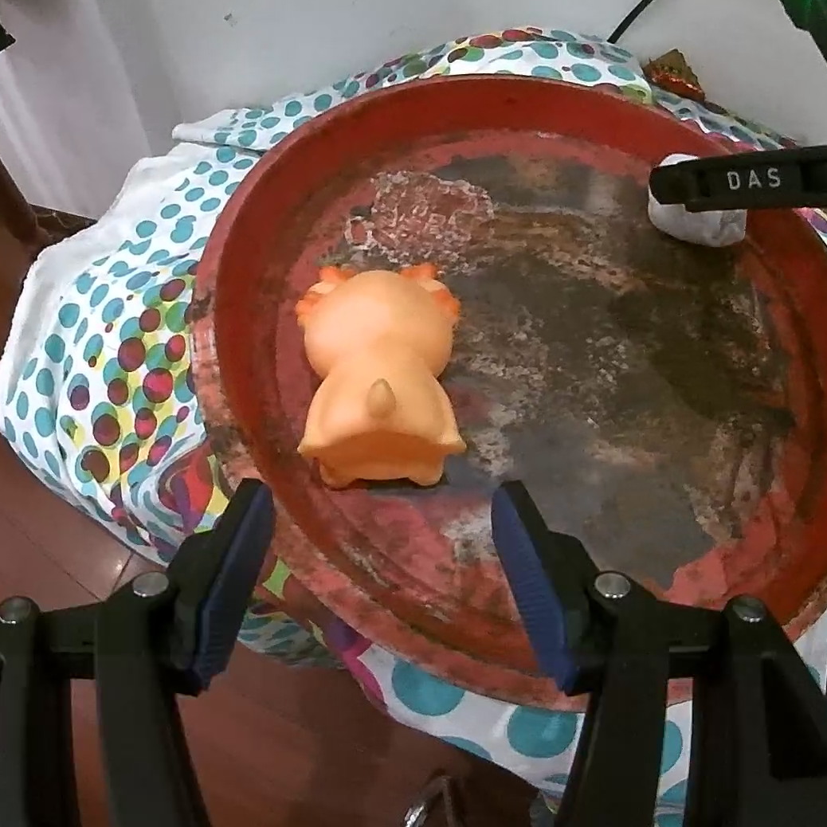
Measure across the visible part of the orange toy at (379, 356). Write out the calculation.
Real span ≈ 7.0 cm
Edges: (377, 271), (382, 479)
Span in the image = √((382 − 377)² + (479 − 271)²) = 208 px
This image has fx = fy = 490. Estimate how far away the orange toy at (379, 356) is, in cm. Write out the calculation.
Depth = focal length × real span / span in the image = 490 × 7.0 / 208 = 16.5 cm
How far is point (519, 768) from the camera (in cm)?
11.6
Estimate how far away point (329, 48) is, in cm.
47.8
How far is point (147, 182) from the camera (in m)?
0.498
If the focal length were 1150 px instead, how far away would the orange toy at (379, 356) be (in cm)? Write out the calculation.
Depth = focal length × real span / span in the image = 1150 × 7.0 / 208 = 38.7 cm
